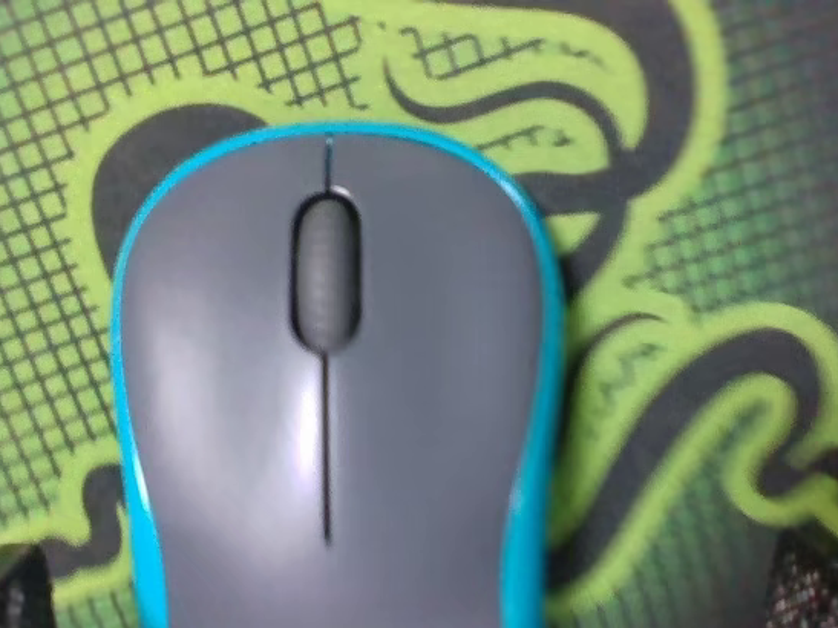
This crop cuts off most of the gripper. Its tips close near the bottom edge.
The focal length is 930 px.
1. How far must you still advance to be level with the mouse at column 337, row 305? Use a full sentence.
For the fingertips to be even with the mouse, the arm must advance 1cm.
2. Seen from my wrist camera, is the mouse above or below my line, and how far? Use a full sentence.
The up/down offset of the mouse from the tool axis, in the tool frame, is 4cm up.
